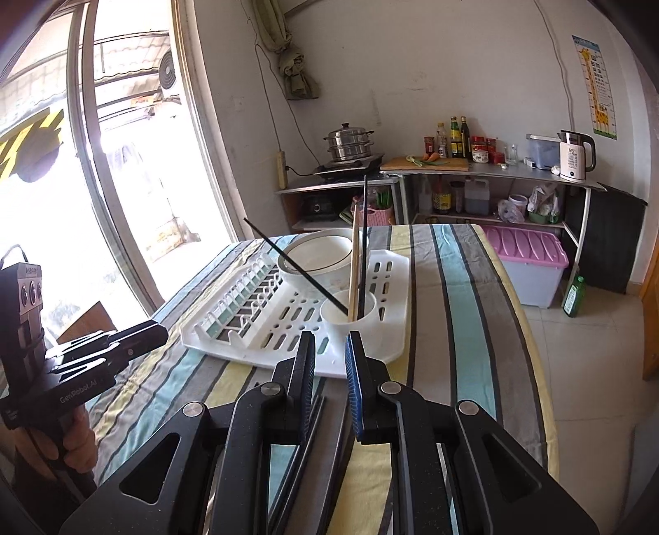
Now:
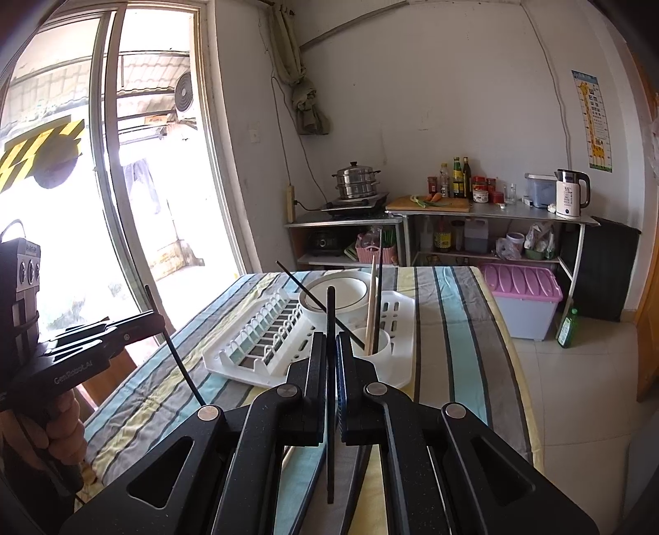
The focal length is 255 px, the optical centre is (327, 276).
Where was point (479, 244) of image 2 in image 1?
[480, 206]
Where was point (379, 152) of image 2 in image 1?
[372, 114]
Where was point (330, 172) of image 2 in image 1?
[322, 135]
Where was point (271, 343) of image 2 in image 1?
[249, 312]
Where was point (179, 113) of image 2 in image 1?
[165, 92]
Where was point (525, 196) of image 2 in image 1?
[527, 157]
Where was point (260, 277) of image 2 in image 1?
[246, 244]
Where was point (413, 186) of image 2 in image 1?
[409, 147]
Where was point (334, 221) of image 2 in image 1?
[327, 184]
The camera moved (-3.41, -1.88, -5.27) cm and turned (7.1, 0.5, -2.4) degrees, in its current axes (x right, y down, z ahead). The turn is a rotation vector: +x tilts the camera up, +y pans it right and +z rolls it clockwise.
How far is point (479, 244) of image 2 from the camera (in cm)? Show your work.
Same point in image 1: (480, 206)
Lens distortion: too large to triangulate
Depth by eye: about 134.9 cm
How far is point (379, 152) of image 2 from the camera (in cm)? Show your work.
Same point in image 1: (372, 114)
Lens distortion: too large to triangulate
Depth by eye: about 155.9 cm
